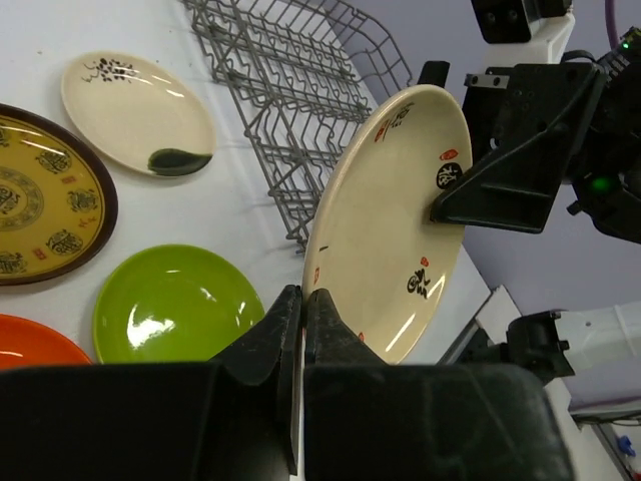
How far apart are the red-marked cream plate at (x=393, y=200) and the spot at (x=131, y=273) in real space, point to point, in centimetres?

22.7

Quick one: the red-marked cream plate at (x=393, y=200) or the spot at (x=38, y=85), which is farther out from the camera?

spot at (x=38, y=85)

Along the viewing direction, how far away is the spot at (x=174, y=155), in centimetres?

40.3

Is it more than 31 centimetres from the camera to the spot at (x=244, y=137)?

Yes.

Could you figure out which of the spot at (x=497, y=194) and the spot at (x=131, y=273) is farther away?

spot at (x=131, y=273)

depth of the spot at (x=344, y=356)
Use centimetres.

8.0

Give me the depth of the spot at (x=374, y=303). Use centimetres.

20.7

